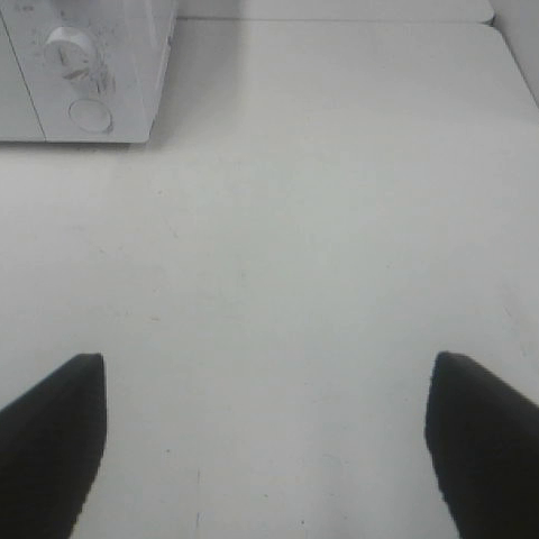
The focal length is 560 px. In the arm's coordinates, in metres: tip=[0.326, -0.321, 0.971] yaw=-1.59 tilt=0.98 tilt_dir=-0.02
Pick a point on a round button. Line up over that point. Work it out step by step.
Round button: pixel (90, 115)
Going straight down, the gripper lands: below the picture
Gap right in the picture ≈ -0.145 m
Gap up in the picture ≈ 0.332 m
Picture right, in the arm's axes = (cos(yaw), sin(yaw)) = (cos(-1.59), sin(-1.59)) = (-0.019, -1.000)
Picture up, in the arm's axes = (-sin(yaw), cos(yaw)) = (1.000, -0.019)
Move = gap right · picture right + gap up · picture up = -0.145 · (-0.019, -1.000) + 0.332 · (1.000, -0.019) = (0.335, 0.139) m
Target = tip + move = (0.326, -0.321) + (0.335, 0.139) = (0.661, -0.182) m
Length of the move = √(0.335² + 0.139²) = 0.363 m
Lined up before the move (within 0.02 m)? 0.363 ≥ 0.02, so no
